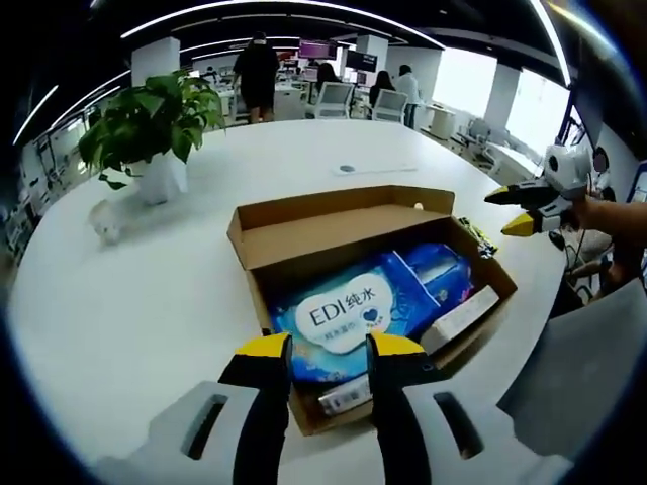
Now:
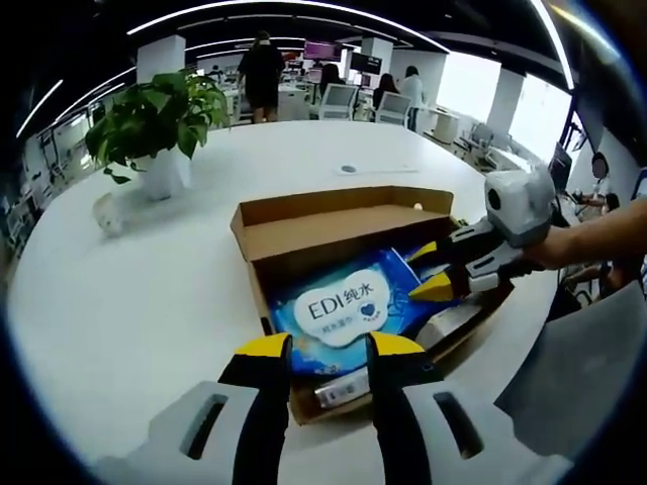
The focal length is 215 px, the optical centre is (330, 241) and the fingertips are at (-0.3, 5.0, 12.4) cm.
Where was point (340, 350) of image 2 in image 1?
[343, 356]
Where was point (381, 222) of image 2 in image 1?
[382, 224]
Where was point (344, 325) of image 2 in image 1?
[346, 331]
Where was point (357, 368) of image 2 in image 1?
[360, 374]
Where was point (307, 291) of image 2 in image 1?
[308, 297]
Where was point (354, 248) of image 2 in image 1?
[355, 251]
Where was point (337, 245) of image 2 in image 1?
[338, 249]
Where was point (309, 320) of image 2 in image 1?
[311, 327]
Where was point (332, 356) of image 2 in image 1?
[335, 362]
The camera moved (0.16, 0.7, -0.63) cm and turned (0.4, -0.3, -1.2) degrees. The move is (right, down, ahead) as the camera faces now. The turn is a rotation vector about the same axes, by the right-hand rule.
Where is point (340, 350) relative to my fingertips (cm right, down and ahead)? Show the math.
In image 1: (343, 356)
Lens distortion: small
With the camera's turn undone = (343, 356) rotated by (-0.4, 0.3, 1.2) degrees = (342, 358)
Parallax in y = 358 - 350 = 8 px, too small to triangulate
Depth by eye: about 20.2 cm
Right of the camera: about 1.0 cm
Down from the camera: about 11.3 cm
From the fingertips = (right, down, depth) - fingertips = (1.0, 11.3, 20.2) - (-0.3, 5.0, 12.4) = (1.3, 6.3, 7.8) cm
If I closed now, would that point be between the fingertips? no
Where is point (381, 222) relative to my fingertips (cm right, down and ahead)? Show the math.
In image 1: (382, 224)
Lens distortion: small
With the camera's turn undone = (382, 224) rotated by (-0.4, 0.3, 1.2) degrees = (383, 227)
Parallax in y = 227 - 222 = 5 px, too small to triangulate
Depth by eye: about 28.6 cm
Right of the camera = (x - centre x) * depth / focal length = (381 - 330) * 28.6 / 215 = 6.8 cm
Down from the camera = (y - centre y) * depth / focal length = (222 - 241) * 28.6 / 215 = -2.5 cm
From the fingertips = (right, down, depth) - fingertips = (6.8, -2.5, 28.6) - (-0.3, 5.0, 12.4) = (7.1, -7.5, 16.2) cm
If I closed now, would that point be between the fingertips? no
